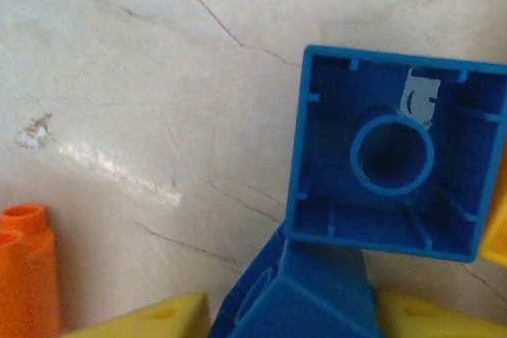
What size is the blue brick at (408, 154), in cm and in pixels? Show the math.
True size ≈ 3.1 cm
Edges: (295, 141), (496, 164)
Size in the image = √((496 - 295)² + (164 - 141)²) = 202 px
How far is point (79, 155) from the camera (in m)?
0.094
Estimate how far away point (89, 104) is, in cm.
9.1
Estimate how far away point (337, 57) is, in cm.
6.0
